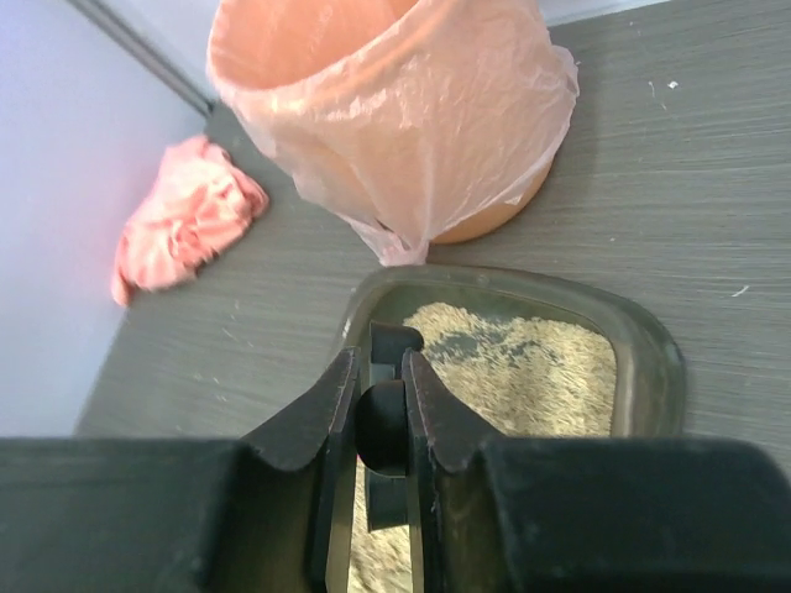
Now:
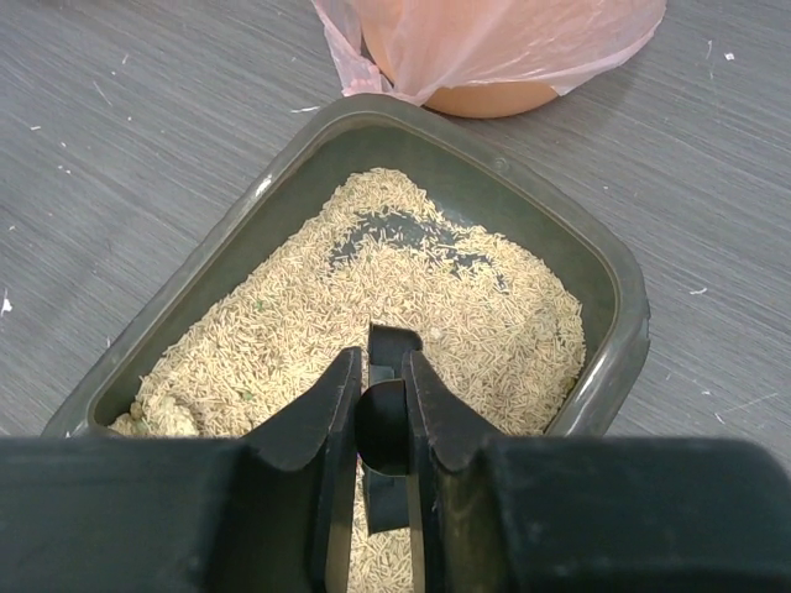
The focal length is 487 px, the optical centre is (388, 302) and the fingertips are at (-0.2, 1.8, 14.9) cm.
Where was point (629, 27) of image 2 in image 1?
[537, 138]
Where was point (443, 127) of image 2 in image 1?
[432, 272]
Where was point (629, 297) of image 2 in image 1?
[620, 335]
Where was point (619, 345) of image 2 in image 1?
[630, 379]
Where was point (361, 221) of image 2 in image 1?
[426, 352]
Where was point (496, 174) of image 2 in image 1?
[483, 288]
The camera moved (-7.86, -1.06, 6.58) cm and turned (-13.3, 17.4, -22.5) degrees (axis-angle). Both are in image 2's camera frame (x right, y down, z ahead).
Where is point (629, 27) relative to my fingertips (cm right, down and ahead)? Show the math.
Match in image 1: (537, 138)
Lens distortion: small
Without the rotation = (537, 138) rotated by (13.3, -17.4, 22.5) degrees = (469, 64)
Shift in x = 469 - 629 = -160 px
Pixels from centre = 469 - 388 = 81 px
Depth = (focal length * move right - pixels from centre * move ahead) / shift = (487 * (-7.86) - 81 * 6.58) / (-160) = (-3827.82 - 532.98) / (-160) = -4360.8 / (-160) = 27.3 cm
Right of the camera ~ 13.6 cm
Down from the camera ~ -15.7 cm
Offset = (right, down, depth) - fingertips = (13.6, -15.7, 27.3) - (-0.2, 1.8, 14.9) = (13.8, -17.5, 12.4) cm
Between the fingers? no
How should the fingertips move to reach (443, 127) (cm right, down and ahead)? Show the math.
Match in image 1: (432, 272)
Lens distortion: small
Without the rotation = (432, 272) rotated by (13.3, -17.4, 22.5) degrees = (316, 146)
Shift in x = 316 - 443 = -127 px
Pixels from centre = 316 - 388 = -72 px
Depth = (focal length * move right - pixels from centre * move ahead) / shift = (487 * (-7.86) - (-72) * 6.58) / (-127) = (-3827.82 - (-473.76)) / (-127) = -3354.06 / (-127) = 26.4 cm
Right of the camera = (x - centre x) * depth / focal length = (443 - 388) * 26.4 / 487 = 3.0 cm
Down from the camera = (y - centre y) * depth / focal length = (127 - 302) * 26.4 / 487 = -9.5 cm
Offset = (right, down, depth) - fingertips = (3.0, -9.5, 26.4) - (-0.2, 1.8, 14.9) = (3.2, -11.3, 11.5) cm
Between the fingers? no
